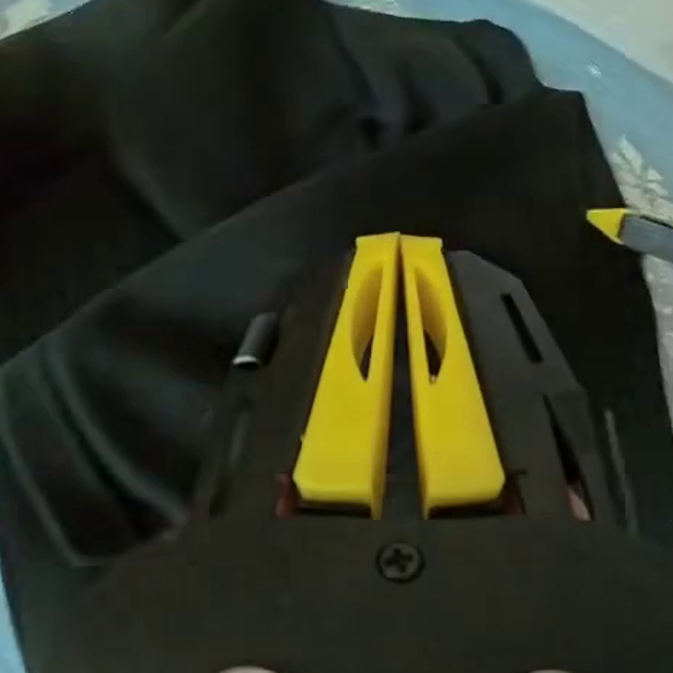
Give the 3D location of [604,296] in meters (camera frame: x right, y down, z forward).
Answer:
(0.225, -0.026, 0.292)

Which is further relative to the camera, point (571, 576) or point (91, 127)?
point (91, 127)

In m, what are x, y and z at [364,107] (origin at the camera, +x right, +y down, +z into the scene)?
(0.018, -0.169, 0.268)

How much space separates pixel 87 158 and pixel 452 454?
0.292 m

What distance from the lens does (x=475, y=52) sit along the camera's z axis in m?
0.295

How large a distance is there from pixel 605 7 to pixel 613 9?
18 millimetres

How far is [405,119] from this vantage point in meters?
0.267

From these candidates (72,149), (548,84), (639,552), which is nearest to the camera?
(639,552)

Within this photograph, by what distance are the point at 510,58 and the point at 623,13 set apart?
1.770 ft

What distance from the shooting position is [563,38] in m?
0.481

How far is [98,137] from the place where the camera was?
23.4cm

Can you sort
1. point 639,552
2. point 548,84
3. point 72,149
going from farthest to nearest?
point 548,84 > point 72,149 > point 639,552

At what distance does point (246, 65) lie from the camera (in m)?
0.239

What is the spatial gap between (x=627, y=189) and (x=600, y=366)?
29.6 cm

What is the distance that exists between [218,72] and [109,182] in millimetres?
105

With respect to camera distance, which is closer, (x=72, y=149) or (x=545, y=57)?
(x=72, y=149)

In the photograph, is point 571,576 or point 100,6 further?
point 100,6

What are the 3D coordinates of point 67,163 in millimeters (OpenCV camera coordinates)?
(-193, -108, 232)

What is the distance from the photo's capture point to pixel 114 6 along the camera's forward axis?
0.243 metres

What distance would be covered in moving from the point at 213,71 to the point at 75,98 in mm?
109

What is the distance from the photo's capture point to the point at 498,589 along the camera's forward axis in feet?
0.159

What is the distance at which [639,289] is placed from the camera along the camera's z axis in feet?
1.015

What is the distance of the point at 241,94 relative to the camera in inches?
9.34
